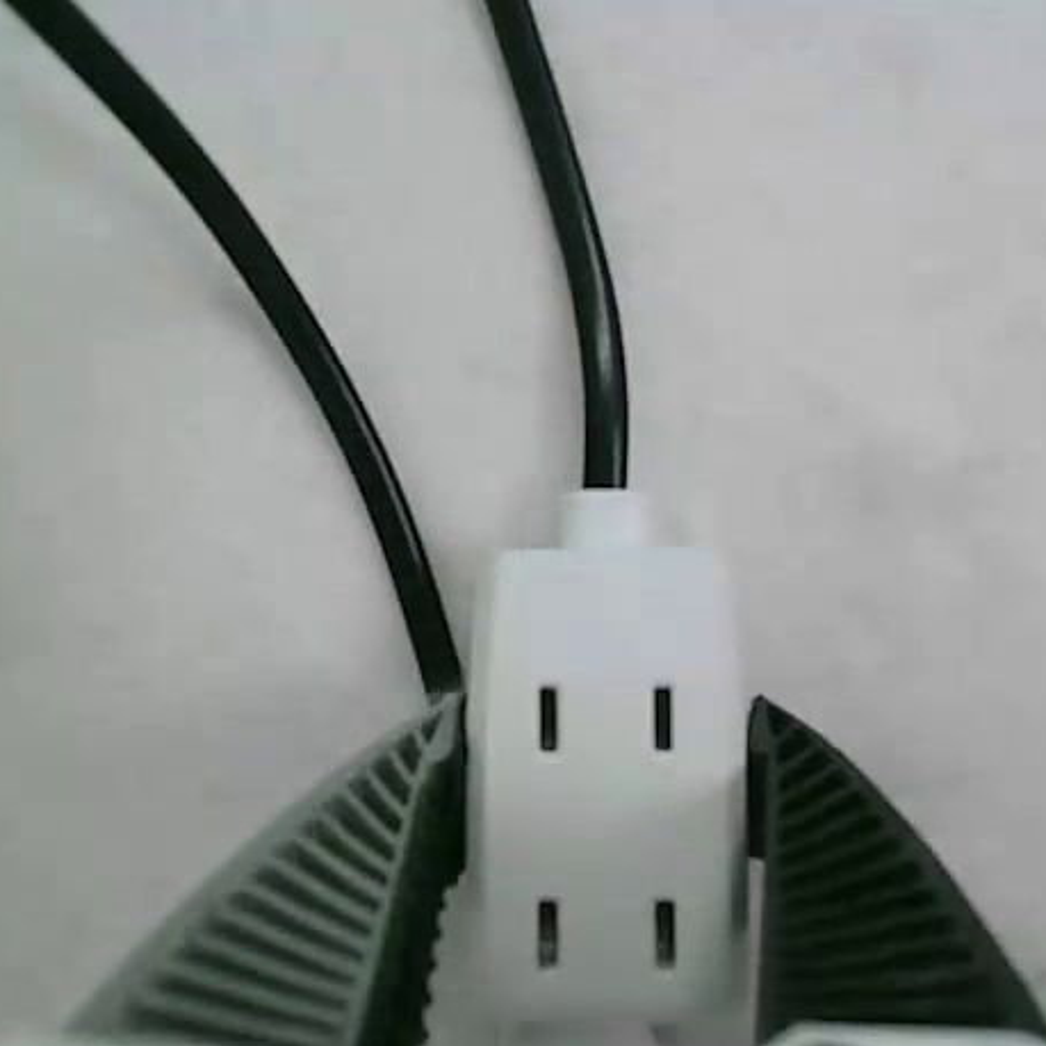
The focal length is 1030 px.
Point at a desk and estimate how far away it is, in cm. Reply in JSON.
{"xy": [1024, 342], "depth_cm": 12.3}
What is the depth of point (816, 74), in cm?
12.2
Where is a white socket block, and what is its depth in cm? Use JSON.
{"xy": [602, 798], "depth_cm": 10.8}
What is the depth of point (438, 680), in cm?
13.0
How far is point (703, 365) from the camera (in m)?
0.127
